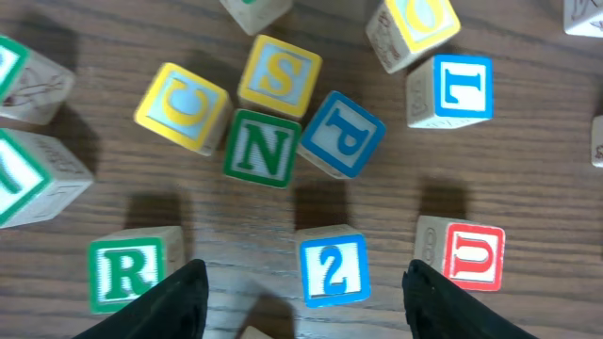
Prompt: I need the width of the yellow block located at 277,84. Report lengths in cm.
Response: I'd put it at 3.0 cm.

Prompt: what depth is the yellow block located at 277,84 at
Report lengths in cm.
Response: Looks like 13.4 cm.

